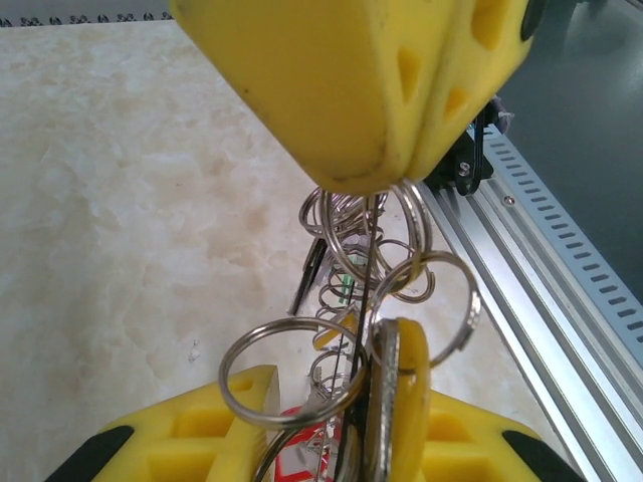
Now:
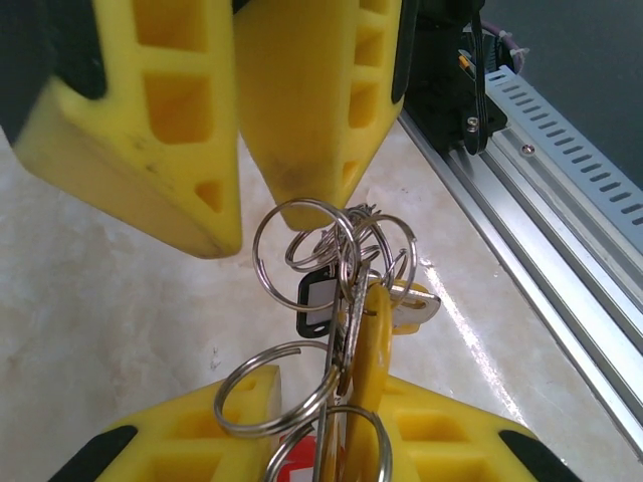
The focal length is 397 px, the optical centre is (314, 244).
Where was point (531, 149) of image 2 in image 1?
[512, 200]
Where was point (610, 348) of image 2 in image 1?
[567, 388]
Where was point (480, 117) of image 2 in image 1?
[476, 164]
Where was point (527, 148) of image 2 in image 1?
[509, 199]
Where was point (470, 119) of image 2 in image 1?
[462, 164]
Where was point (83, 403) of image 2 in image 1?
[40, 380]
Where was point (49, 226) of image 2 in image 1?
[26, 189]
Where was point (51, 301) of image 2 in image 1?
[17, 267]
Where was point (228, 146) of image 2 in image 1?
moved
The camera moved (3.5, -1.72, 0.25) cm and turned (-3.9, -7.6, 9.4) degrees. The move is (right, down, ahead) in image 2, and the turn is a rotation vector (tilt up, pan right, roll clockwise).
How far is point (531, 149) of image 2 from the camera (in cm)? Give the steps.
Same point in image 1: (512, 200)
Lens distortion: small
Corrected for the turn = (512, 200) rotated by (3.9, 7.6, -9.4) degrees = (572, 128)
Disparity in x = 572 - 531 = 41 px
Pixels from centre = 572 - 314 = 258 px
Depth = (focal length * move right - pixels from centre * move ahead) / disparity = (397 * 3.5 - 258 * 0.25) / 41 = (1389.5 - 64.5) / 41 = 1325 / 41 = 32.3 cm
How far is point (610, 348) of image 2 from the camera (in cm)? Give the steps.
Same point in image 1: (567, 388)
Lens distortion: small
Corrected for the turn = (567, 388) rotated by (3.9, 7.6, -9.4) degrees = (663, 321)
Disparity in x = 663 - 610 = 53 px
Pixels from centre = 663 - 314 = 349 px
Depth = (focal length * move right - pixels from centre * move ahead) / disparity = (397 * 3.5 - 349 * 0.25) / 53 = (1389.5 - 87.25) / 53 = 1302.25 / 53 = 24.6 cm
